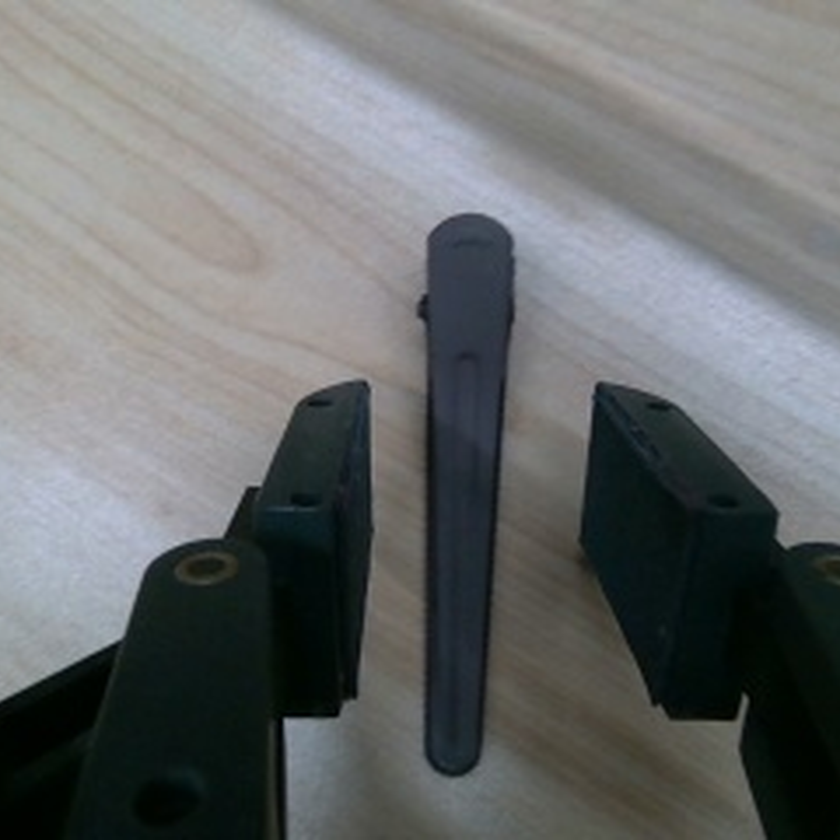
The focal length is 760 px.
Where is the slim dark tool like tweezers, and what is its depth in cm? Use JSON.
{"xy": [467, 264], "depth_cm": 9.3}
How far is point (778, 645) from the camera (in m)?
0.07
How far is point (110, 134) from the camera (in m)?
0.13
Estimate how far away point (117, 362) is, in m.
0.12
